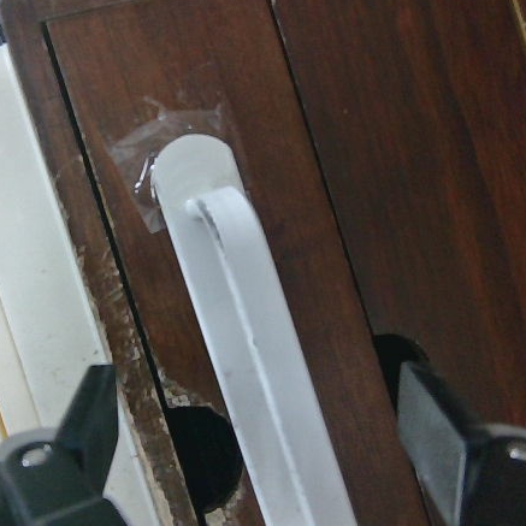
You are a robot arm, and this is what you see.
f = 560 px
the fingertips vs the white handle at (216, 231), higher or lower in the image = lower
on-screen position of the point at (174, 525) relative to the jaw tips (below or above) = below
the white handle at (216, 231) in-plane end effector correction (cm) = 1.2 left, 3.7 up
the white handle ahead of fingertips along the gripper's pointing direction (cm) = 1.4
